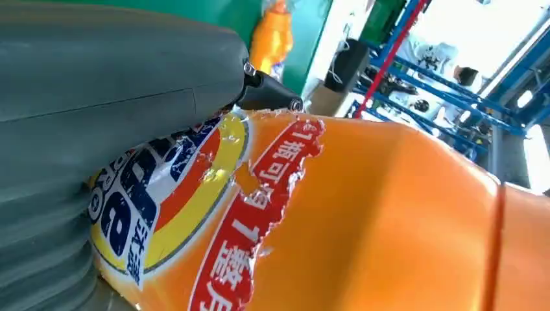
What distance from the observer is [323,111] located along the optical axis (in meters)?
1.094

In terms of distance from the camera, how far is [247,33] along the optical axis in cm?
47.8

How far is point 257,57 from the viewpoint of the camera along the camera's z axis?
479 mm
